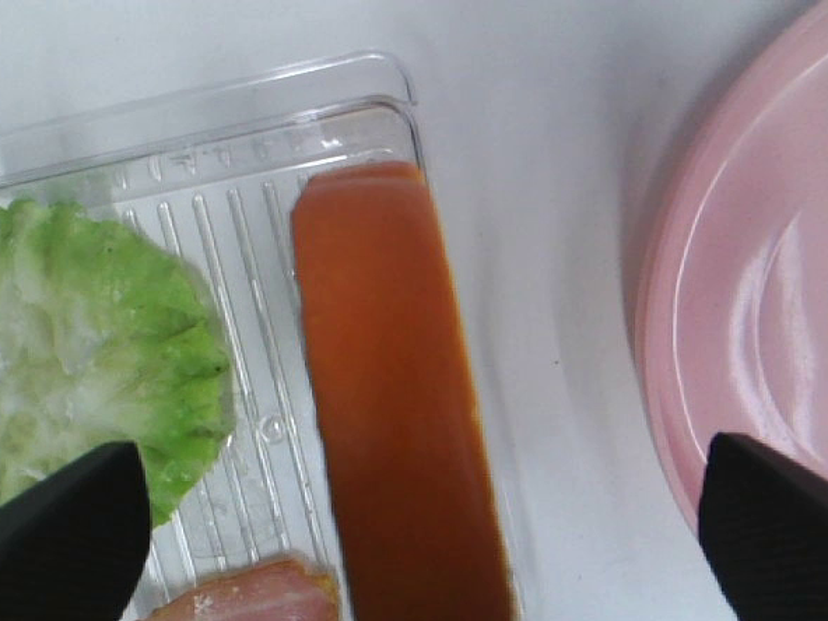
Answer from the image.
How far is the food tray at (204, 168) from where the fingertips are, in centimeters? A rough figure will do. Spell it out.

Thirteen centimetres

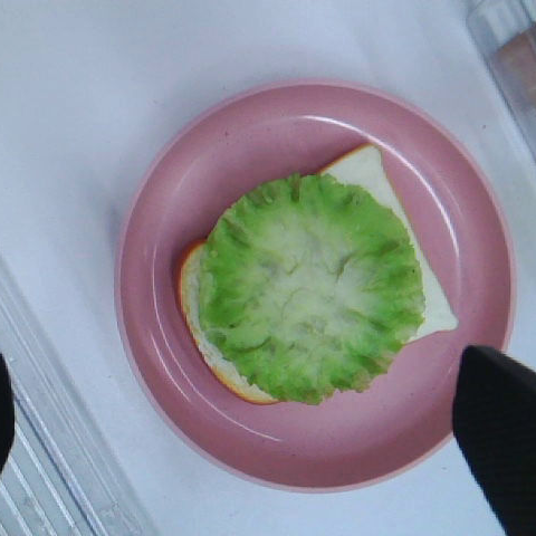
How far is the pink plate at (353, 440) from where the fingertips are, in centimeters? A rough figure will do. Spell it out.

Twenty-one centimetres

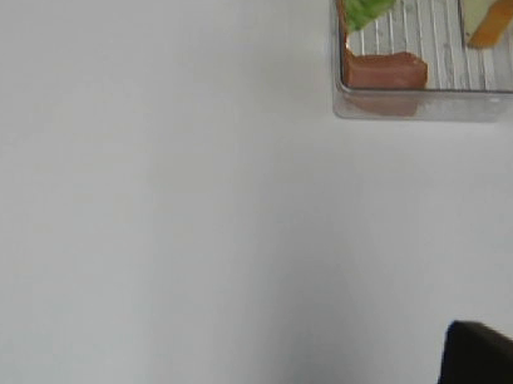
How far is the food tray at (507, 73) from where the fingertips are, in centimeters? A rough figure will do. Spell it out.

Forty-three centimetres

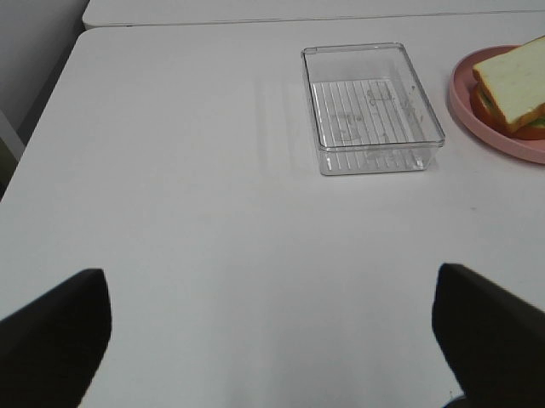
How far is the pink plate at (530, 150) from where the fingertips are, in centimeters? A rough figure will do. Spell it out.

Forty-five centimetres

